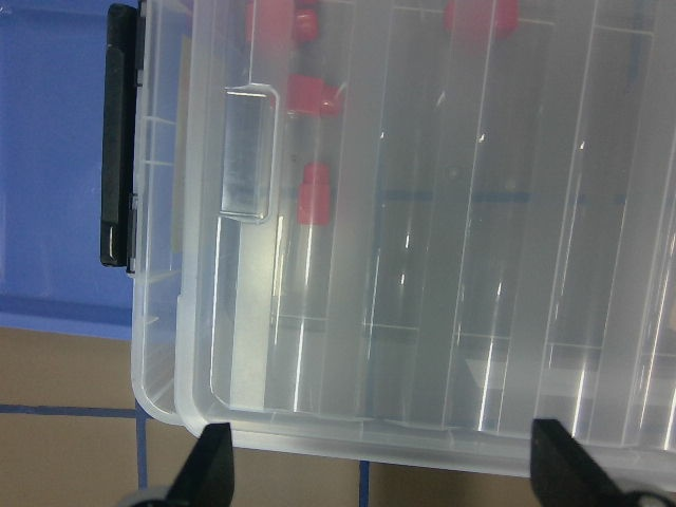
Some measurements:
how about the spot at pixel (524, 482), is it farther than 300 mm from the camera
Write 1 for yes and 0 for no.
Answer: 1
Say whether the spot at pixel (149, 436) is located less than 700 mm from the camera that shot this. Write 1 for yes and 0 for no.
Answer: 1
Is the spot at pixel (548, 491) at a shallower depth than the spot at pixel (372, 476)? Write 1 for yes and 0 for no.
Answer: 1
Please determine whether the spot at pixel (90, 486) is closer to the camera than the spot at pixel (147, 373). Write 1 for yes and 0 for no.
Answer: 0
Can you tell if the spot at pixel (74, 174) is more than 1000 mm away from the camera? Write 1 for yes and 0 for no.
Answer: 0
